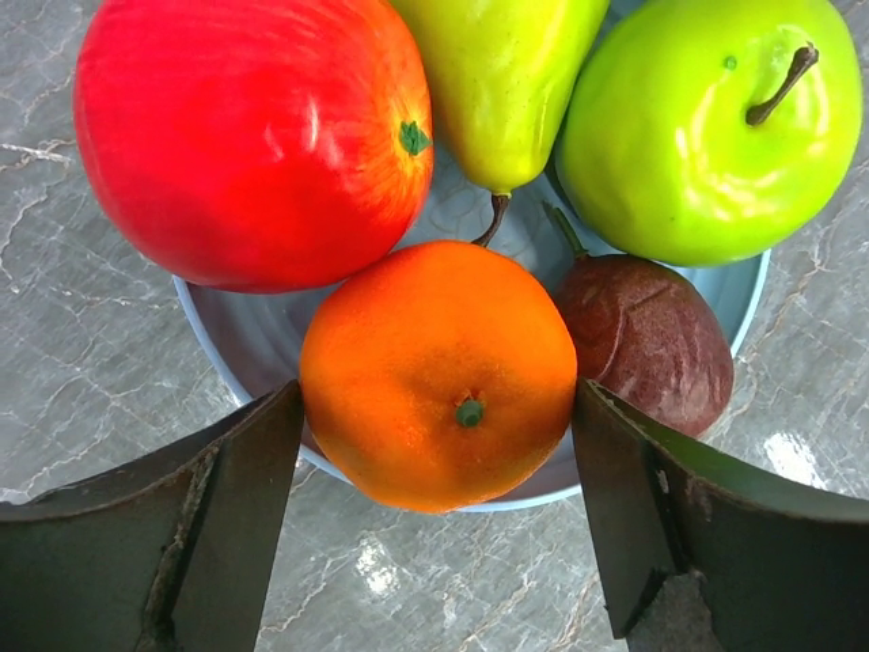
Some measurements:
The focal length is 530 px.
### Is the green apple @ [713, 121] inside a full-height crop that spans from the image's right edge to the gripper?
yes

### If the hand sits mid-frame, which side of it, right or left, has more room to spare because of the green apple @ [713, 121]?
left

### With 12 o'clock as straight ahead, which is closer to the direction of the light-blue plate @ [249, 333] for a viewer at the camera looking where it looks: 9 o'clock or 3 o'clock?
9 o'clock

